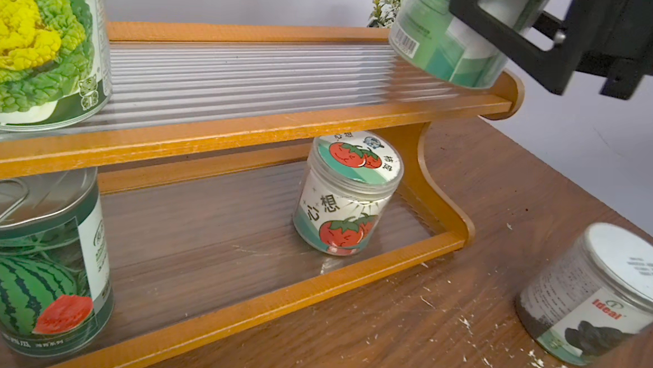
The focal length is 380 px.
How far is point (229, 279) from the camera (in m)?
0.325
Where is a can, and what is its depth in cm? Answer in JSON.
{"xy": [26, 231], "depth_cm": 18.1}
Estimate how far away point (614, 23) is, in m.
0.188
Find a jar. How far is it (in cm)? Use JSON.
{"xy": [351, 166], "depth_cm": 31.5}
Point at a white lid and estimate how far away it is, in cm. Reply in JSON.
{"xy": [620, 251], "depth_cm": 31.9}
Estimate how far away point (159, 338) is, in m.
0.267
